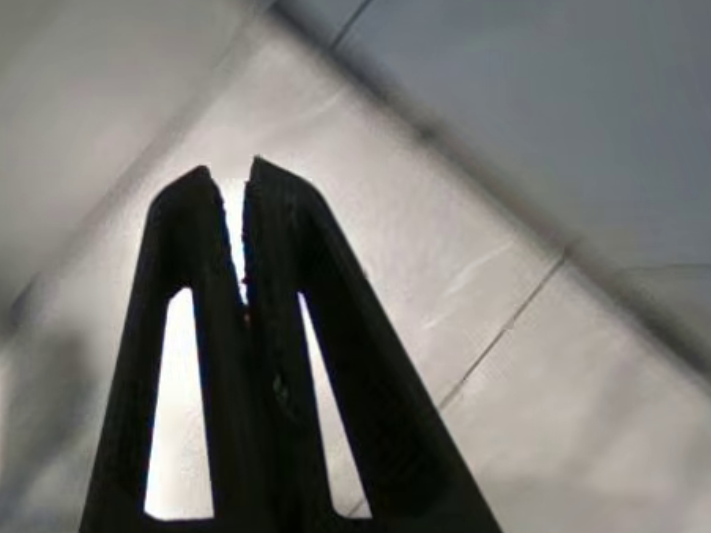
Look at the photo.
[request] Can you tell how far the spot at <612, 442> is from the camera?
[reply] Seen from the camera, the spot at <612, 442> lies at a depth of 1.040 meters.
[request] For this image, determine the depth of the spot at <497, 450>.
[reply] The spot at <497, 450> has a depth from the camera of 1.024 meters.
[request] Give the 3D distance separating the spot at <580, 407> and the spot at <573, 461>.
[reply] The vector from the spot at <580, 407> to the spot at <573, 461> has a length of 0.052 meters.
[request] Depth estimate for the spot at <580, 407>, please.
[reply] The spot at <580, 407> appears at a camera distance of 1.035 meters.
